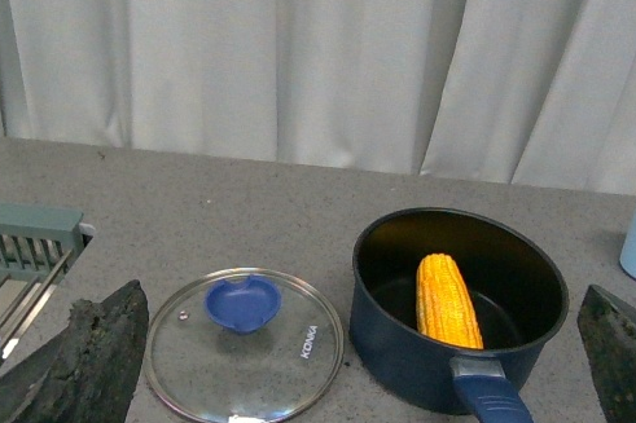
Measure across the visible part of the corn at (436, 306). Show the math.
True span ~ 4.4 cm
Opposite edges: (417, 312), (469, 298)
Apparent span = sqrt((469 - 417)**2 + (312 - 298)**2) = 54 px
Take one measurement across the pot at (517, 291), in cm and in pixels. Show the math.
True span ~ 13.7 cm
Opposite edges: (360, 356), (536, 359)
Apparent span = sqrt((536 - 360)**2 + (359 - 356)**2) = 176 px
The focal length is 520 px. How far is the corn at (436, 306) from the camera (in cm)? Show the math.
Depth = focal length * true span / apparent span = 520 * 4.4 / 54 = 42.4 cm
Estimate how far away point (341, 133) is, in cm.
70.1
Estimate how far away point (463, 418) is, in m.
0.406
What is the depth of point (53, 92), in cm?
69.5
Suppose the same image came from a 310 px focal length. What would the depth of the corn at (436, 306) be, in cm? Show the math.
Depth = focal length * true span / apparent span = 310 * 4.4 / 54 = 25.3 cm
